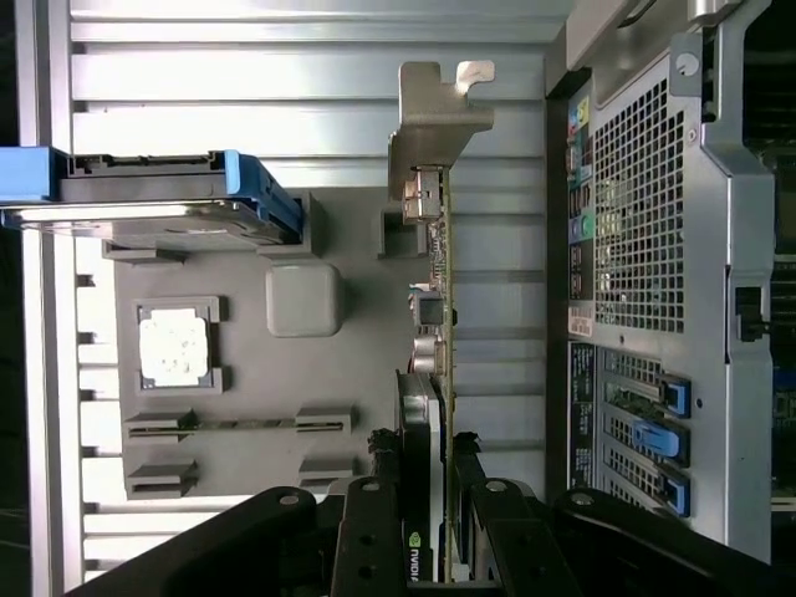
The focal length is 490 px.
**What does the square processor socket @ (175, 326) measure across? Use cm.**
4.8

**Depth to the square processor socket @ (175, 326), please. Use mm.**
316

